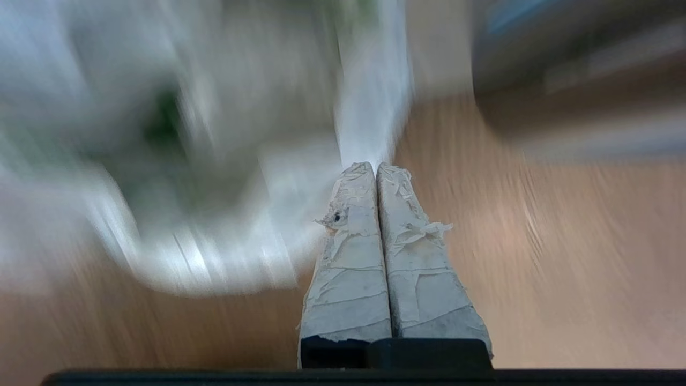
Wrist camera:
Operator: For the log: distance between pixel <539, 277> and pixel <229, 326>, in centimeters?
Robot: roughly 43.2 cm
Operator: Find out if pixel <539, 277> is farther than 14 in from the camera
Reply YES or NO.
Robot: YES
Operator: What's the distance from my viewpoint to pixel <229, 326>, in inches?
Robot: Around 18.5 in.
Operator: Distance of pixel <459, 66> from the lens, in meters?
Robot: Its depth is about 0.445 m.
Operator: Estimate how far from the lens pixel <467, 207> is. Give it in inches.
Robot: That's 18.2 in.
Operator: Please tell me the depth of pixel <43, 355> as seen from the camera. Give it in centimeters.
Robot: Roughly 47.9 cm from the viewpoint.
